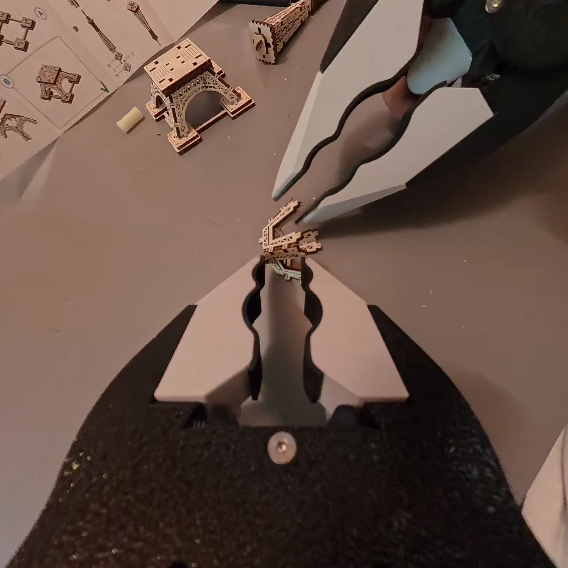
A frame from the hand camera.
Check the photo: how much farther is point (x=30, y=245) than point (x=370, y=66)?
Approximately 11 centimetres.
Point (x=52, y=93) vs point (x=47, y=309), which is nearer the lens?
Point (x=47, y=309).
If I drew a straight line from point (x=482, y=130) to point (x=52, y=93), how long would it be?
Approximately 37 centimetres.
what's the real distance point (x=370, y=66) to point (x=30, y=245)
Approximately 30 centimetres.
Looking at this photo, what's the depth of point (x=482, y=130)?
Approximately 11 centimetres.
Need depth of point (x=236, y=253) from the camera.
Approximately 17 centimetres.
